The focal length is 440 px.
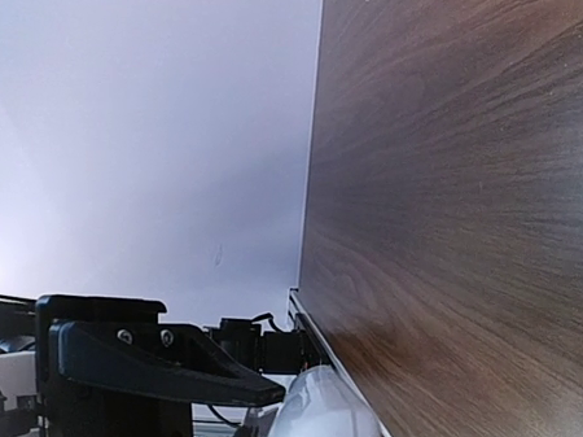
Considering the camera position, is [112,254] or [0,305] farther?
[112,254]

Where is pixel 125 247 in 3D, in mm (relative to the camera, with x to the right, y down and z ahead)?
(-307, 53, 772)

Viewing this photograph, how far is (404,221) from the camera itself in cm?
32.8

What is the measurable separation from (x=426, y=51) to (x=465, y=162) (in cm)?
10.7

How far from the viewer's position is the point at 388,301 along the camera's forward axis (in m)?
0.349

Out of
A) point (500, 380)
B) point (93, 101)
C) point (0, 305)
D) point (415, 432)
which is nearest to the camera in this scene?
point (500, 380)

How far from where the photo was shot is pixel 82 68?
727 mm

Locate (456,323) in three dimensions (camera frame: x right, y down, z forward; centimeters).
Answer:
(9.6, 6.1, 23.9)

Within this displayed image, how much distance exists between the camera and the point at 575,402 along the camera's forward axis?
5.38 inches

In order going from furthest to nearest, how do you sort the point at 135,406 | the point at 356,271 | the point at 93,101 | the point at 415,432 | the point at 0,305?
1. the point at 93,101
2. the point at 356,271
3. the point at 415,432
4. the point at 0,305
5. the point at 135,406

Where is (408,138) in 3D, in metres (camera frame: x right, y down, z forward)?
(0.091, -0.062, 0.329)

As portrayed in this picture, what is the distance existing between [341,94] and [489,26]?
341 mm

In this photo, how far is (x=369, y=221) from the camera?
413 mm

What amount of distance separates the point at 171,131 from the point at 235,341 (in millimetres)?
401

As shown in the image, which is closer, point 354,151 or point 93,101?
point 354,151

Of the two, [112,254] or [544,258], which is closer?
[544,258]

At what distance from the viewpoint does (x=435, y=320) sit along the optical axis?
263mm

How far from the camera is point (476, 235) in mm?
228

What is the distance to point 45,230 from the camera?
2.459 feet

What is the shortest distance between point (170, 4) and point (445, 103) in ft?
2.152

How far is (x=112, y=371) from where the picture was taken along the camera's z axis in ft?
0.433

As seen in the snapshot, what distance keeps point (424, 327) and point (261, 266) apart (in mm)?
548

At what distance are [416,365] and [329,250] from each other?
278mm
